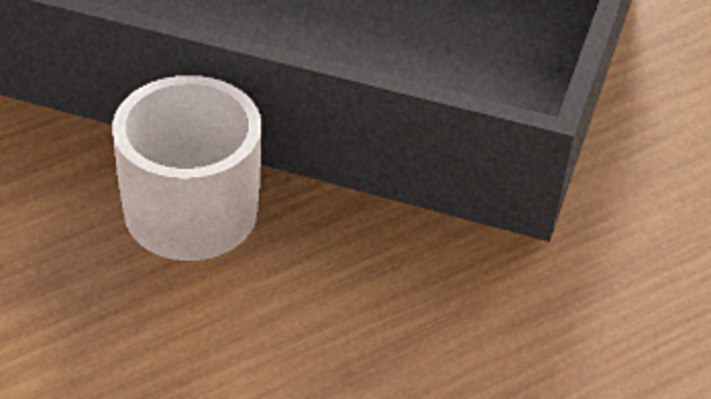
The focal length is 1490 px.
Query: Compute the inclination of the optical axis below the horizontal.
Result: 46 degrees
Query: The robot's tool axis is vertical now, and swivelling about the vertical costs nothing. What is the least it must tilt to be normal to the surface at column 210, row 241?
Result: 87 degrees
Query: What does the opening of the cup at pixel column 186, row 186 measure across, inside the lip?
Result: 4.3 centimeters
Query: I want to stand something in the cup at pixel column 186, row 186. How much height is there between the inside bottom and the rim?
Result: 4.0 centimeters
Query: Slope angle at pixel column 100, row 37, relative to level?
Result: 90 degrees
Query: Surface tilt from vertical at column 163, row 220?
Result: 2 degrees
